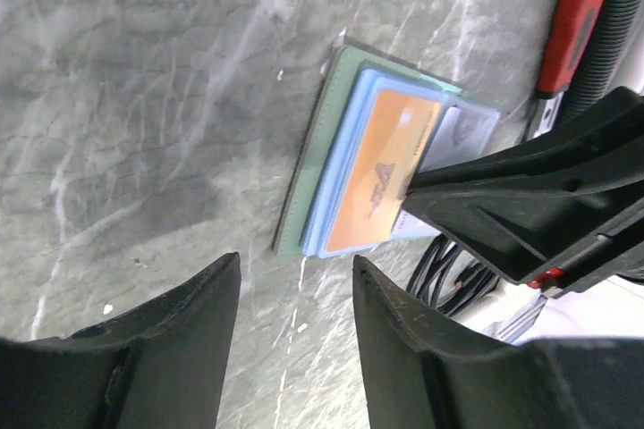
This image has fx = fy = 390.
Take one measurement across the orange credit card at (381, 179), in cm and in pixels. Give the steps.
True span ≈ 8.5 cm
Edge pixels: (358, 245), (411, 95)
Span in the image = √((411 − 358)² + (245 − 95)²) = 159 px
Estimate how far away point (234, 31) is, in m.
0.131
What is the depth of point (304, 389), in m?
0.299
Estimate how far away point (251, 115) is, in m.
0.151
